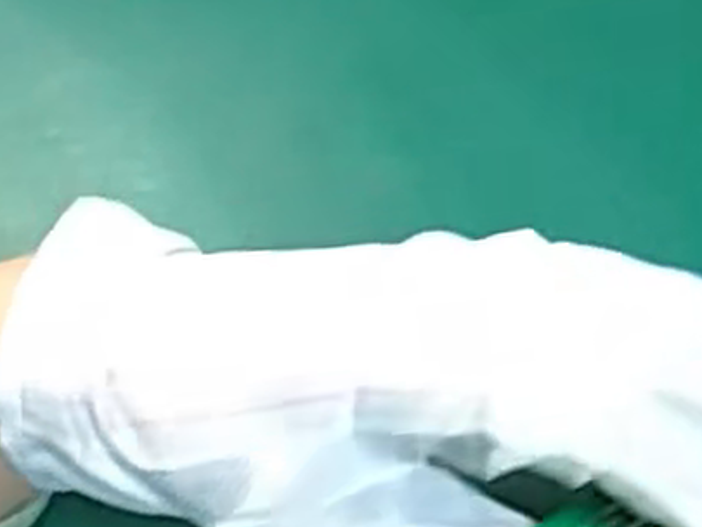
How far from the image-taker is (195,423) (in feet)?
0.905

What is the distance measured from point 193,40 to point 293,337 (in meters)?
0.194

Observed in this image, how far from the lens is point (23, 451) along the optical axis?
297mm

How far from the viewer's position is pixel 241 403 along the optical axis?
0.896ft

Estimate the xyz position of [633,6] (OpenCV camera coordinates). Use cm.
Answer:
(9.6, -8.7, 43.4)

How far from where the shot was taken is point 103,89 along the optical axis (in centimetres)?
44.5

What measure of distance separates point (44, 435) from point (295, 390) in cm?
5.9

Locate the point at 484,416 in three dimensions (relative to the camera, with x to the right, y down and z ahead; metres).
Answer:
(0.026, 0.029, 0.254)

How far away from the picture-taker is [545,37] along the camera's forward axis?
431 millimetres

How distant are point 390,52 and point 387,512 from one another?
20.2 cm

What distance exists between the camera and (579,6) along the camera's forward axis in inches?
17.12

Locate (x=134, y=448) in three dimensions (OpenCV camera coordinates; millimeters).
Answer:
(-44, 37, 281)

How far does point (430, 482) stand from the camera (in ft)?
0.921

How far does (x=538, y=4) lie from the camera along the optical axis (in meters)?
0.435

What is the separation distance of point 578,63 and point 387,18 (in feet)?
0.223

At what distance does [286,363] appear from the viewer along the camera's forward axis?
275 millimetres
